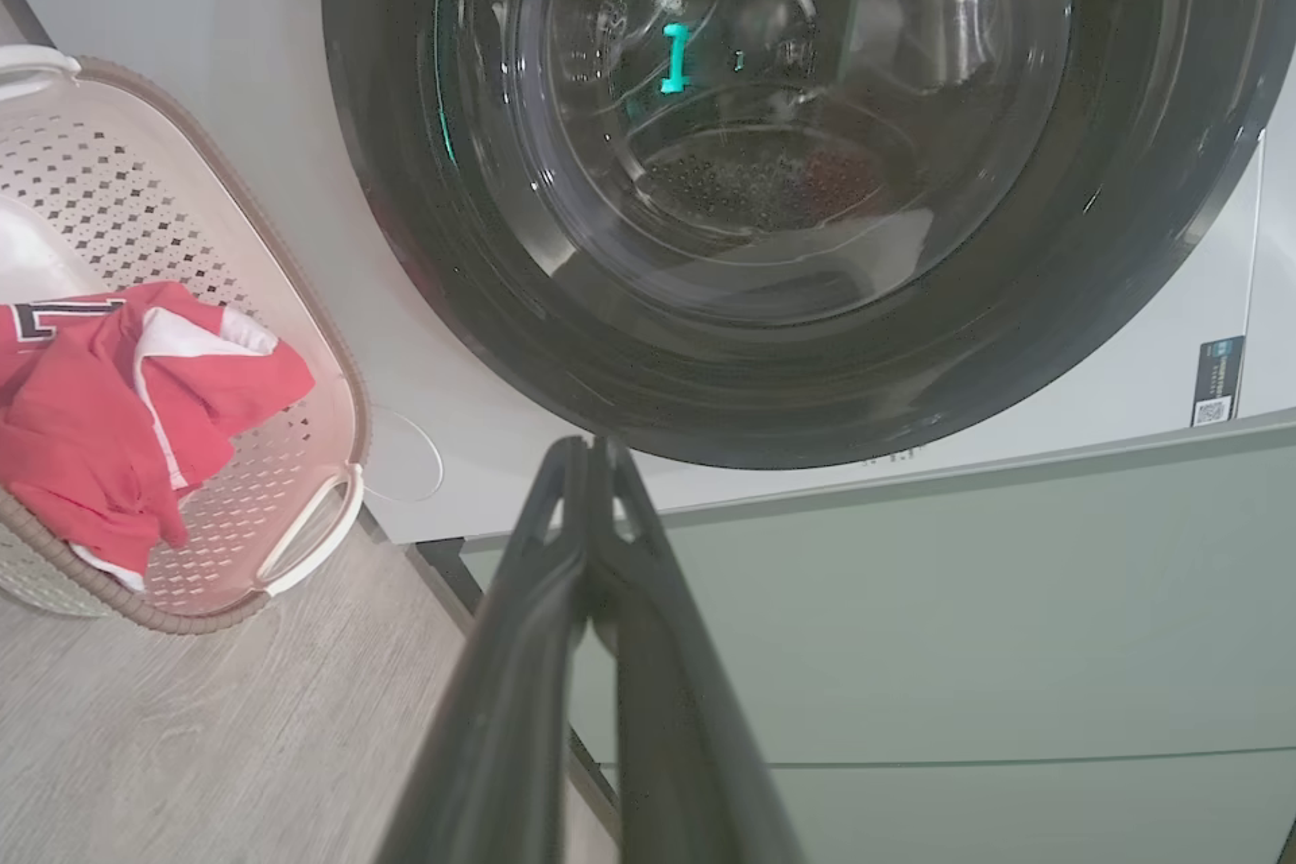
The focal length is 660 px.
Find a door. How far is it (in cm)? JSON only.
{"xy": [1163, 181], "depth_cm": 33.7}
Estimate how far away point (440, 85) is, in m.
0.40
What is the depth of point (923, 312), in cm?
42.0
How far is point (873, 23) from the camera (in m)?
0.38
